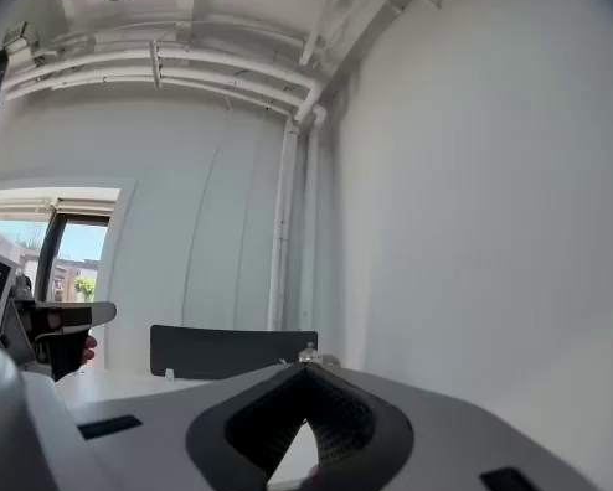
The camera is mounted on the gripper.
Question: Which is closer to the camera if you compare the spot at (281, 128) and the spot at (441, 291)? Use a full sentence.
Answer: Comparing the spot at (281, 128) with the spot at (441, 291), the nearer to the camera is the spot at (441, 291).

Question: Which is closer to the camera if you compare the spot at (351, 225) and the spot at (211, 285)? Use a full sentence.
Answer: Comparing the spot at (351, 225) with the spot at (211, 285), the nearer to the camera is the spot at (211, 285).

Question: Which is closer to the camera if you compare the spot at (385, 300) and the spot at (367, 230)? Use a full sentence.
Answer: Comparing the spot at (385, 300) with the spot at (367, 230), the nearer to the camera is the spot at (385, 300).

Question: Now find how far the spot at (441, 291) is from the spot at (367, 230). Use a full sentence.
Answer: The Euclidean distance from the spot at (367, 230) to the spot at (441, 291) measures 0.590 m.

